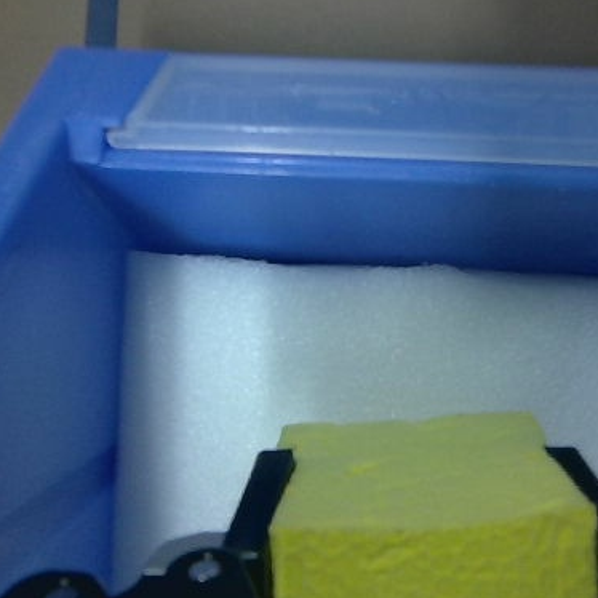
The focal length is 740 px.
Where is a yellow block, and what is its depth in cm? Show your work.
Location: (490, 530)
Edge pixels: (279, 510), (594, 510)
Apparent size = 594 - 279 = 315 px
Real size ≈ 5.2 cm
Depth = focal length * real size / apparent size = 740 * 5.2 / 315 = 12.2 cm
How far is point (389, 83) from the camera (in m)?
0.18
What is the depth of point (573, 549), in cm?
11.7
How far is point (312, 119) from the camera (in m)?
0.17
